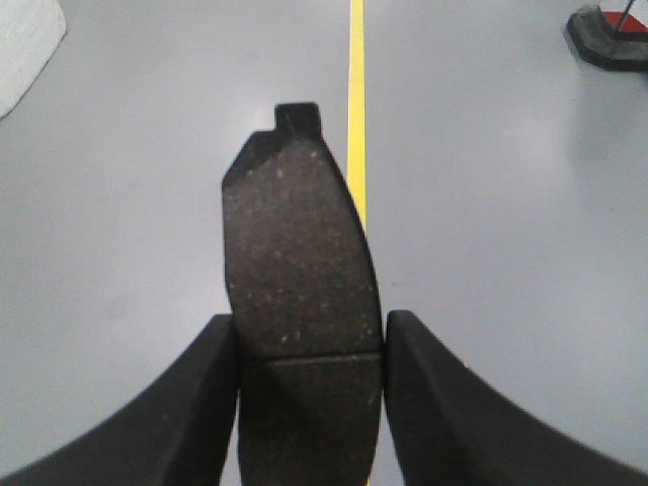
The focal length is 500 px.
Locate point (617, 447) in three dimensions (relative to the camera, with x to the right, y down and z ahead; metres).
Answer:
(0.635, 0.474, 1.047)

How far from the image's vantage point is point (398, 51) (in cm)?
191.1

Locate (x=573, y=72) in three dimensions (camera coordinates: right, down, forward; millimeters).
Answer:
(917, -521, 1772)

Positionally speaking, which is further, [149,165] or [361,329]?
[149,165]

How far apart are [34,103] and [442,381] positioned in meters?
2.056

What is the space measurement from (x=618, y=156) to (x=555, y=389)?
79.4 centimetres

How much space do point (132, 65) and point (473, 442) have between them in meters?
2.087

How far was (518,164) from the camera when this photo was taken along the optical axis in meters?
1.520

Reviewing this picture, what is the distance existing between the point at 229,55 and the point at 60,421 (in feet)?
4.498

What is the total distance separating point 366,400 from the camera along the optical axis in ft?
0.416

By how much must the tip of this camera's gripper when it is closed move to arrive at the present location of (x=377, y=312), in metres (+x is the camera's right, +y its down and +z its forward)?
(0.016, -0.007, 0.002)

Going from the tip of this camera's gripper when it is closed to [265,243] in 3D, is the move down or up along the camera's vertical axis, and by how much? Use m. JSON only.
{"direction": "up", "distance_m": 0.024}

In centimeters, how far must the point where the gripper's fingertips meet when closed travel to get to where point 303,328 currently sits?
0.5

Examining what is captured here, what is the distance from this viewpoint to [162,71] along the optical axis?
1.891 metres

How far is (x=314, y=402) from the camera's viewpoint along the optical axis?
5.02 inches

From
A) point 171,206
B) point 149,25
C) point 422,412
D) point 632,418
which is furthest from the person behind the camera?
point 149,25

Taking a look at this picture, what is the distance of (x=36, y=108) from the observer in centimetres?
179.6

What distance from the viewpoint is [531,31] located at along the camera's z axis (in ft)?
6.354

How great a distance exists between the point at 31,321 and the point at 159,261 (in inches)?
13.40

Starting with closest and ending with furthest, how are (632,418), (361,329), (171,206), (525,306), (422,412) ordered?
(422,412) < (361,329) < (632,418) < (525,306) < (171,206)

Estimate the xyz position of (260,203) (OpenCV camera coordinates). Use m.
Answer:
(-0.013, -0.004, 0.120)

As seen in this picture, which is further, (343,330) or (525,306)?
(525,306)

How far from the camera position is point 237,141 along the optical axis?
5.338 feet

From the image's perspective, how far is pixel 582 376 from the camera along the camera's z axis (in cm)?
113.8

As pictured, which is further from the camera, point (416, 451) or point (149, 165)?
point (149, 165)

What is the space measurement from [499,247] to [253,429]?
132.5cm

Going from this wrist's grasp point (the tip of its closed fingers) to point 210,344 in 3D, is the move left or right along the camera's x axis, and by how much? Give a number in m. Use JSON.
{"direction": "left", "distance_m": 0.020}
